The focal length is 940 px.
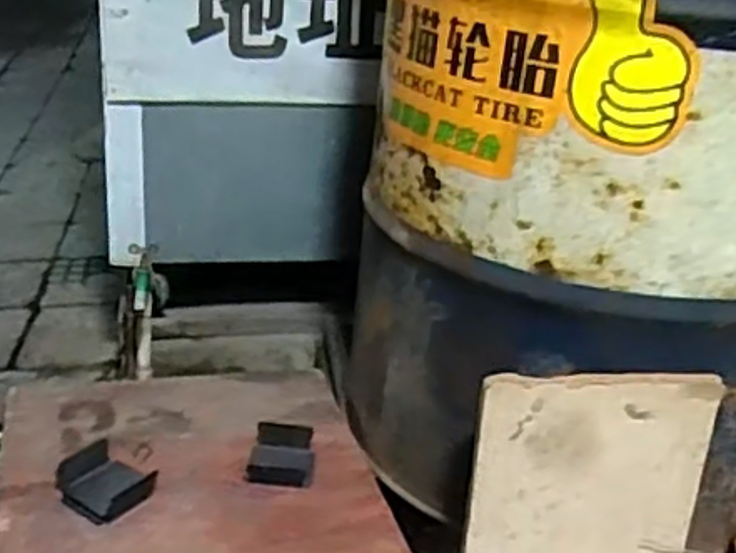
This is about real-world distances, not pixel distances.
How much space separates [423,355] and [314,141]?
502 millimetres

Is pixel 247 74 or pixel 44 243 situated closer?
pixel 247 74

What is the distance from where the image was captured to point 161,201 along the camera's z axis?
142.0 centimetres

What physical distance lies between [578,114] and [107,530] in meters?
0.553

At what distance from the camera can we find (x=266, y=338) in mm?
1569

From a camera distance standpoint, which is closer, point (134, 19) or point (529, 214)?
point (529, 214)

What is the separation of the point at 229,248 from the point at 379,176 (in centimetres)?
45.4

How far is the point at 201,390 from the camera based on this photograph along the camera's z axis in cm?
100.7

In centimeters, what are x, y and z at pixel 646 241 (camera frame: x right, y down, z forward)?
(25.6, -3.2, 88.4)

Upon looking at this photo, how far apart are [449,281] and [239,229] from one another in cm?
55.6

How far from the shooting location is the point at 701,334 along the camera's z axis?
93.9cm

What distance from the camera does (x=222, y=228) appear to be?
1447 millimetres

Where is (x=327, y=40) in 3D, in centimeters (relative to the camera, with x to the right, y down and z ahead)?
(-5.9, -34.5, 137.2)

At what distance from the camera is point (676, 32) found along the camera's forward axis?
0.806 metres

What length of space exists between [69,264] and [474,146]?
138.3 centimetres

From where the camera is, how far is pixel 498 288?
94.8 cm

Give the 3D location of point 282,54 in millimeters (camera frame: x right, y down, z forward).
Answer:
(-125, -325, 1369)

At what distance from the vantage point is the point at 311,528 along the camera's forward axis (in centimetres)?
81.9

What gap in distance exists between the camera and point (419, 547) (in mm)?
1049

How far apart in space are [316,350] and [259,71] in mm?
467

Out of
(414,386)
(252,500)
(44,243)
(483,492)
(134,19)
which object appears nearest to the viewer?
(252,500)

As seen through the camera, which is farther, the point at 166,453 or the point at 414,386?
the point at 414,386

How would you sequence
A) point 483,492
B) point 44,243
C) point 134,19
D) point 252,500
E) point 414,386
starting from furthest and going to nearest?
point 44,243, point 134,19, point 414,386, point 483,492, point 252,500
